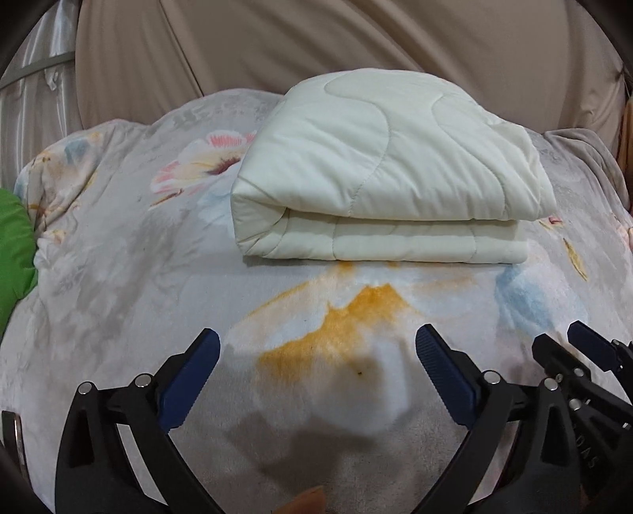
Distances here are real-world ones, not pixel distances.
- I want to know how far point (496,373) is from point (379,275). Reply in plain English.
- The estimated distance from point (379,275) to point (496,373) is 13.6cm.
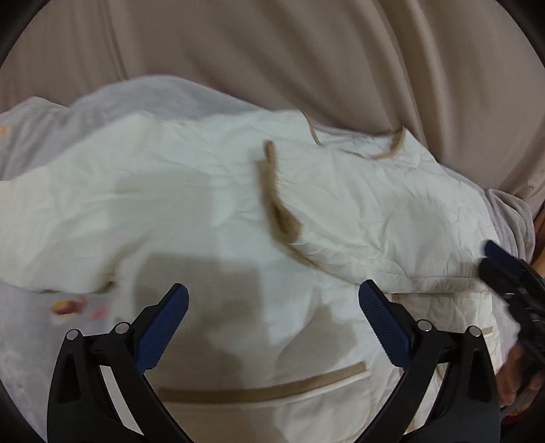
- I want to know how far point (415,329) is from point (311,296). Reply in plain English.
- The estimated distance from point (311,296) to point (415,329) is 10.0cm.
